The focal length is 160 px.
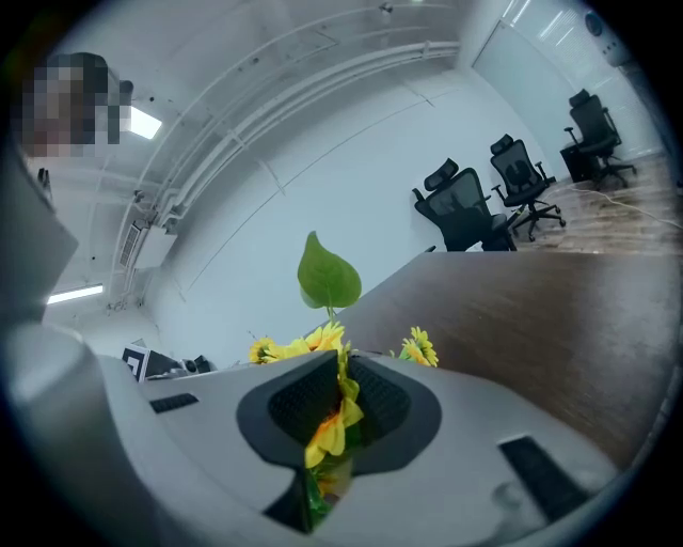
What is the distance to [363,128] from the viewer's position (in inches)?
63.81

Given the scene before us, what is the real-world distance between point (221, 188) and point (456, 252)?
8.961 ft

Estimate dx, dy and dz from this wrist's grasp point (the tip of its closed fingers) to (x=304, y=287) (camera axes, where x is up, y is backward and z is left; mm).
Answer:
(37, -22, 23)

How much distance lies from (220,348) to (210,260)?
1.451 meters

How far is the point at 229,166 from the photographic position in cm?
179.2

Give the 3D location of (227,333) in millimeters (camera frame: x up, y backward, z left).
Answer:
(-999, -2064, 1747)

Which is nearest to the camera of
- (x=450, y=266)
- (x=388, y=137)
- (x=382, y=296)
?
(x=450, y=266)

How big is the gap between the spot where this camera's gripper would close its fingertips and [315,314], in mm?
1905

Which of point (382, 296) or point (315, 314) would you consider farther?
point (315, 314)

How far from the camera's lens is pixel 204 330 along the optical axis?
83.18 inches

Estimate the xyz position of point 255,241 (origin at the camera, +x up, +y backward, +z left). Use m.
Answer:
(0.337, -1.878, 1.091)

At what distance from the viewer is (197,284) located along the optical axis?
6.688 ft

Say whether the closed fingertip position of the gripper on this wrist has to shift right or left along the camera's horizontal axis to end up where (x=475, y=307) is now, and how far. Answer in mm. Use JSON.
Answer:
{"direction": "right", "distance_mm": 237}

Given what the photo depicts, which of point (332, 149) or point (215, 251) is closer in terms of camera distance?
point (332, 149)

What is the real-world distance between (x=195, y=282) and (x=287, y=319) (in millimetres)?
1690

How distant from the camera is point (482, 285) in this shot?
253 millimetres

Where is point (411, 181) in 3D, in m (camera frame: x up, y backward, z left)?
(1.008, -1.637, -0.799)

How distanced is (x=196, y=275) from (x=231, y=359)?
4.790 ft

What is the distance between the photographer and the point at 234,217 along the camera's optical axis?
1.870 metres

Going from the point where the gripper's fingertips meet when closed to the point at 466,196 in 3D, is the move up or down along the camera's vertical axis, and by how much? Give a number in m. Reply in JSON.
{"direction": "up", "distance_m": 0.599}

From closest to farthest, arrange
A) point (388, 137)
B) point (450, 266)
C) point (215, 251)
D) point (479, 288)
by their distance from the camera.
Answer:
point (479, 288), point (450, 266), point (388, 137), point (215, 251)

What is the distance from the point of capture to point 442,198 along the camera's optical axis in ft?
3.796

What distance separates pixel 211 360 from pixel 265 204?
2.804m

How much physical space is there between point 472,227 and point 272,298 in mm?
2218

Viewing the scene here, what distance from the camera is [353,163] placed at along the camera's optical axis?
5.519 ft

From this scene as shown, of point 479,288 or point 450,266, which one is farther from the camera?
point 450,266

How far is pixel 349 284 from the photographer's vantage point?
13.1cm
